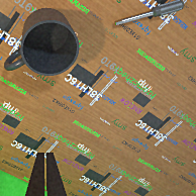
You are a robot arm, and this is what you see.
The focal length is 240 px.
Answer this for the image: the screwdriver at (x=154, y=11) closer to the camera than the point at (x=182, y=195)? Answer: Yes
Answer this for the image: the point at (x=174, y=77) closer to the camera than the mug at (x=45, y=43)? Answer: No
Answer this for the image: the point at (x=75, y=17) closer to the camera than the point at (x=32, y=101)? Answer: Yes
